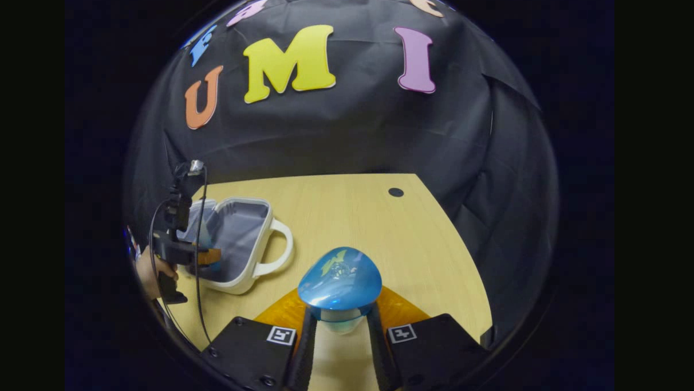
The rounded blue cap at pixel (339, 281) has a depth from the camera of 0.083 metres.
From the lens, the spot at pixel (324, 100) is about 0.593 metres away.
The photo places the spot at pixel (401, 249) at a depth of 0.423 metres.
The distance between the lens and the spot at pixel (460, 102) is 0.593 metres.
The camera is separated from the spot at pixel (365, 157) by 0.737 metres.
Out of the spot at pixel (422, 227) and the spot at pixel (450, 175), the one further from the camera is the spot at pixel (450, 175).
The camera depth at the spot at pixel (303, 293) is 0.081 metres.
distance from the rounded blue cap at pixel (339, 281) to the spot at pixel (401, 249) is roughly 0.380 metres
